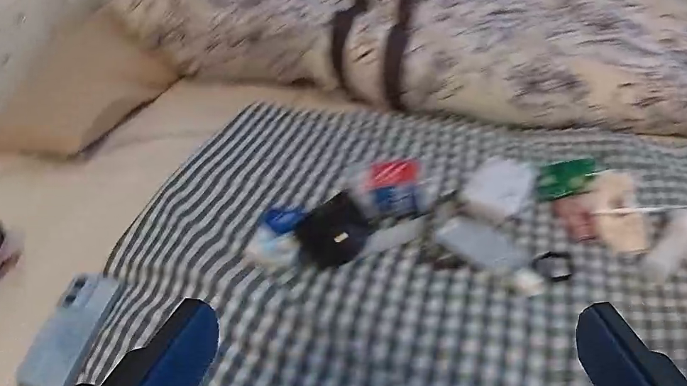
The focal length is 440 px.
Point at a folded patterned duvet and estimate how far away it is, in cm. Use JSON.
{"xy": [485, 6], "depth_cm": 72.4}
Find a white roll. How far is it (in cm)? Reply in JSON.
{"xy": [676, 244], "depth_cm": 36.2}
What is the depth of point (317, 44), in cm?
63.0
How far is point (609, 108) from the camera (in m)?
0.540
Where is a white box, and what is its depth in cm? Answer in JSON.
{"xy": [499, 191], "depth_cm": 45.6}
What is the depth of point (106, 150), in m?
0.643
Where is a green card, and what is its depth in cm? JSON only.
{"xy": [566, 177], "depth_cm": 47.2}
